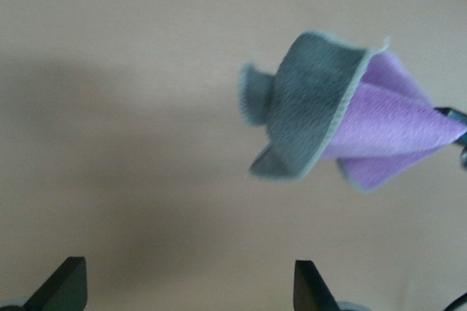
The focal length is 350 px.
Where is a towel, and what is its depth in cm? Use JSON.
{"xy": [342, 102], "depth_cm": 20.6}
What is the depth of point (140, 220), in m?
0.559
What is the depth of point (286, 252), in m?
0.720
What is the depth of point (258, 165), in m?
0.268
